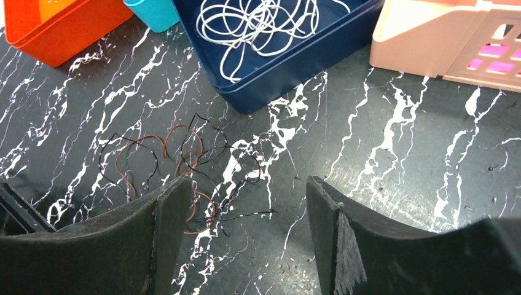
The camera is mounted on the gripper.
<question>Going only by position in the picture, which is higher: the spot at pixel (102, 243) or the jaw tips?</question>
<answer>the jaw tips</answer>
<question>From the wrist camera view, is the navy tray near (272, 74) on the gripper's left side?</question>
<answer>no</answer>
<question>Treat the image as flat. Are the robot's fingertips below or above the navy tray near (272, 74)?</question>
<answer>below</answer>
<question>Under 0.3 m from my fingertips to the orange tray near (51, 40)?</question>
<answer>no</answer>
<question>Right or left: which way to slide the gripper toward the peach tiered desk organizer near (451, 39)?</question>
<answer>right</answer>
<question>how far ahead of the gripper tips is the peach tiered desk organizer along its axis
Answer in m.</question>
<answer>0.111</answer>
